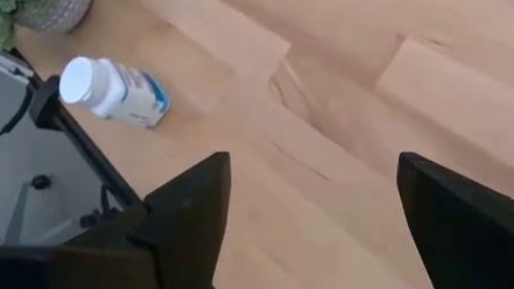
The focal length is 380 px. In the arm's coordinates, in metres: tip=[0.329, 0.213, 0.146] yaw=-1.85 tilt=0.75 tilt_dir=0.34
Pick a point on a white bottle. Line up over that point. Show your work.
White bottle: at (118, 91)
Spot straight below the gripper: (416, 178)
Error right in the image ≈ -0.219 m
Error up in the image ≈ 0.071 m
Image right, in the arm's axes = (cos(yaw), sin(yaw)) = (cos(-1.85), sin(-1.85)) = (-0.276, -0.961)
Image up, in the arm's axes = (-sin(yaw), cos(yaw)) = (0.961, -0.276)
Move = error right × image right + error up × image up = -0.219 × (-0.276, -0.961) + 0.071 × (0.961, -0.276) = (0.129, 0.191) m
Target = tip + move = (0.329, 0.213) + (0.129, 0.191) = (0.458, 0.404) m
Distance to move = √(0.129² + 0.191²) = 0.230 m
Lined up before moving (within 0.02 m)? 0.230 ≥ 0.02, so no
